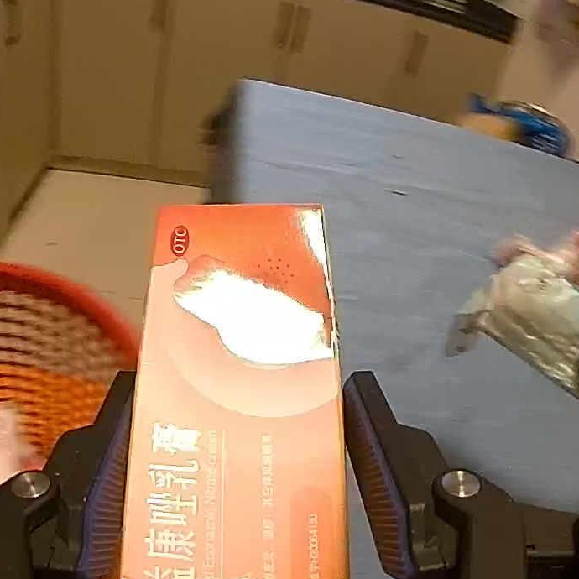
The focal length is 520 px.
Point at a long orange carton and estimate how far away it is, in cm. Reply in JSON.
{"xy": [233, 497], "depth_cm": 9.3}
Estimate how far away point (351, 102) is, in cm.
65.1
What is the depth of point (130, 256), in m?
1.462
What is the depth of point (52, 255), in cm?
140.1
